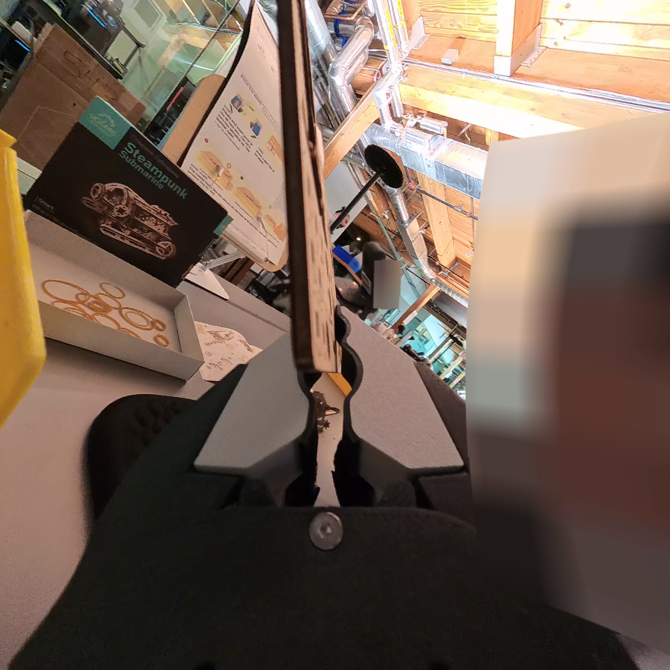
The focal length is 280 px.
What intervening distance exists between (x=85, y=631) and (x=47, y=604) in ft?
0.512

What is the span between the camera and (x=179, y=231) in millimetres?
438

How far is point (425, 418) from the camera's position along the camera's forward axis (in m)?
0.076

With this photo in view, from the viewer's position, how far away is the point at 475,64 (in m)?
2.518

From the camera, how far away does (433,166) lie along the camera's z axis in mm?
3030

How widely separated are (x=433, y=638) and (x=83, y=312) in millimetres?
378

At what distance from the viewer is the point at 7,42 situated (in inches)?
107.03

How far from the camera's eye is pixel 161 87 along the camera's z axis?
4581 millimetres

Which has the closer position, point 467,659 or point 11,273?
point 467,659

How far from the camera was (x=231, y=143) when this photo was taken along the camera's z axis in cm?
53.1

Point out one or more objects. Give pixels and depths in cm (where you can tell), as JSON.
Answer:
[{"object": "instruction page", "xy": [250, 145], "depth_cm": 56.0}, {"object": "thin wooden model sheet", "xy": [308, 181]}, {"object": "box", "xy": [188, 326], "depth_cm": 38.9}]

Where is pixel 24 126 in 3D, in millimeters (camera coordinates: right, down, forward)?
(-2012, -1355, 1824)

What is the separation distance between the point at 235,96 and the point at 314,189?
24.22 inches

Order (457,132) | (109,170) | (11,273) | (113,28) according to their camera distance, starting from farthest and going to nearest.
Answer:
1. (113,28)
2. (457,132)
3. (109,170)
4. (11,273)

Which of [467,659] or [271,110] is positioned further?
[271,110]

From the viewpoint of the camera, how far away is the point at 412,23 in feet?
9.169

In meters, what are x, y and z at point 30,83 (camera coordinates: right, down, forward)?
(-1.882, -1.555, 1.738)

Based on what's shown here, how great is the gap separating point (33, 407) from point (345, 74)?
3871 millimetres
